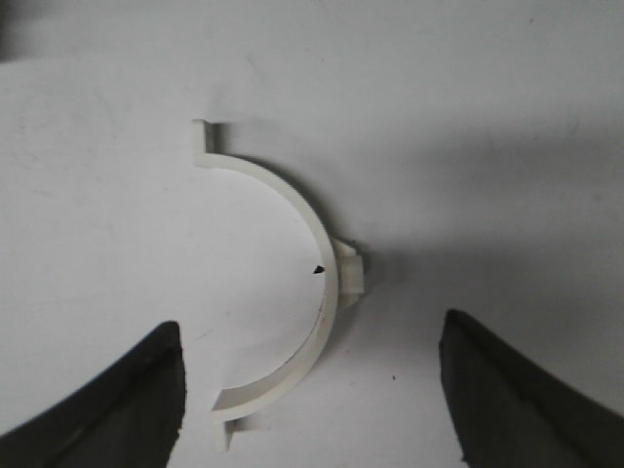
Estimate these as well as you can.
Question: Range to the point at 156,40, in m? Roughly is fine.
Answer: 0.23 meters.

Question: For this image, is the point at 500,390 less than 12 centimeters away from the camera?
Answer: Yep.

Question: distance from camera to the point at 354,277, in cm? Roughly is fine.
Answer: 22 centimeters.

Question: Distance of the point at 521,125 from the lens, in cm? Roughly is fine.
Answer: 23 centimeters.

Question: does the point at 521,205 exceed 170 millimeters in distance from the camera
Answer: Yep.

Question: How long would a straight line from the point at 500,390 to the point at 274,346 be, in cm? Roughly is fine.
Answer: 17 centimeters.

